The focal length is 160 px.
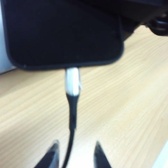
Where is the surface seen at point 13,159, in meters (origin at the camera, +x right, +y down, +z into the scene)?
(-0.064, 0.068, 0.147)

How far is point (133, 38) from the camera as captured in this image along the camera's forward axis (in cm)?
32.6

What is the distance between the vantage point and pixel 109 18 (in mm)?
120

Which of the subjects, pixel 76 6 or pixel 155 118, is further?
pixel 155 118

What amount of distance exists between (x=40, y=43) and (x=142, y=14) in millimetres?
73

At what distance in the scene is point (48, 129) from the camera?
0.563 ft

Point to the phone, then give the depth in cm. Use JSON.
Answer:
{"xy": [62, 31], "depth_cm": 11.1}

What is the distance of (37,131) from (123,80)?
0.517 ft

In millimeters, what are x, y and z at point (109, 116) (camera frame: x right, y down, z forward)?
(35, 45, 218)

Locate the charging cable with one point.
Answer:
[71, 115]

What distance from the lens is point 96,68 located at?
24.0 cm

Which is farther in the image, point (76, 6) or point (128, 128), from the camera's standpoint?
point (128, 128)

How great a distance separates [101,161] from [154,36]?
0.37m

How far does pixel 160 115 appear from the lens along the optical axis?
27.5 cm

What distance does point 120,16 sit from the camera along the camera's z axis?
0.404ft

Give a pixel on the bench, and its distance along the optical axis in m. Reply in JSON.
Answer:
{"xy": [134, 105], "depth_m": 0.253}

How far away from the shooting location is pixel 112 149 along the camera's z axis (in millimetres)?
202

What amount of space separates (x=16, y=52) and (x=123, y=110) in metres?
0.18

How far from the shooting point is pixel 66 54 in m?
0.11

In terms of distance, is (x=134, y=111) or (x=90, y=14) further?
(x=134, y=111)
